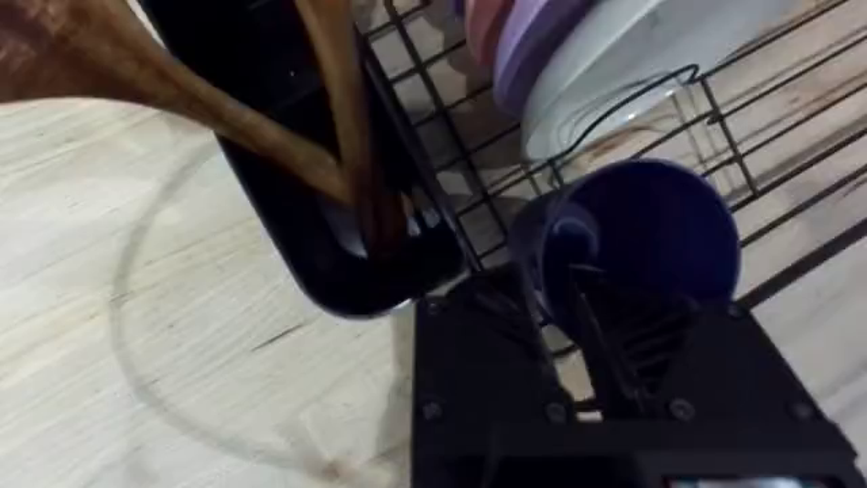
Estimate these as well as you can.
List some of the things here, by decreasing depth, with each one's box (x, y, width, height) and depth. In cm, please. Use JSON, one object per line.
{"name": "black wire dish rack", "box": [364, 0, 503, 309], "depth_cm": 29.7}
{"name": "white bowl", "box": [523, 0, 274, 160], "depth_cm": 23.1}
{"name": "wooden spoon", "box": [295, 0, 111, 258], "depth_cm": 21.2}
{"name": "purple bowl", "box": [494, 0, 101, 117], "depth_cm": 17.8}
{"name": "wooden spoon", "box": [0, 0, 359, 205], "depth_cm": 10.6}

